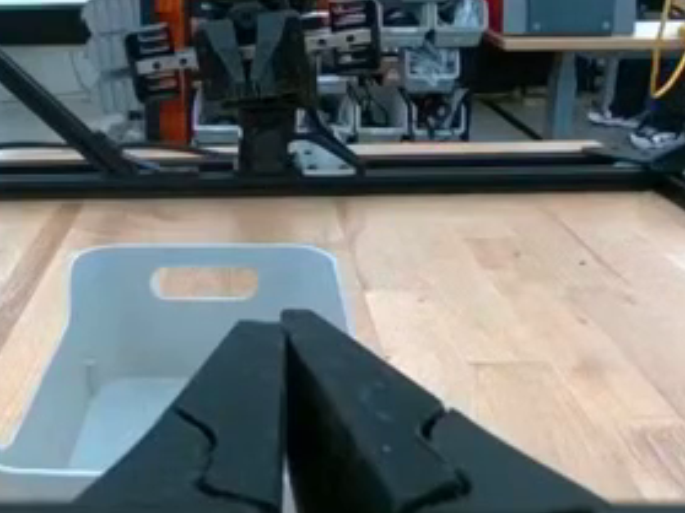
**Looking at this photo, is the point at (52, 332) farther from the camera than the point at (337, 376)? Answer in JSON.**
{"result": true}

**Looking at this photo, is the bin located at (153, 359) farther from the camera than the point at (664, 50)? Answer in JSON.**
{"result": false}

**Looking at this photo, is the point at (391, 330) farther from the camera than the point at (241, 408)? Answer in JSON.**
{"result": true}

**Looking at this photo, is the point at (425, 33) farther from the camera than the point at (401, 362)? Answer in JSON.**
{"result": true}

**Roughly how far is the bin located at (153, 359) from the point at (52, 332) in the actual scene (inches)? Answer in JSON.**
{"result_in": 3.8}

